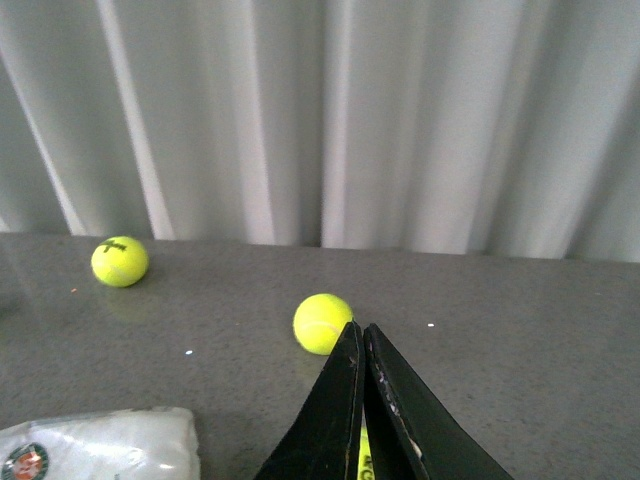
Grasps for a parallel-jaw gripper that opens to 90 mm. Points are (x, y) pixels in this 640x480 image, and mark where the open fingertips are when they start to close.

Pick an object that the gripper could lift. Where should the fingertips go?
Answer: [[93, 276], [149, 249]]

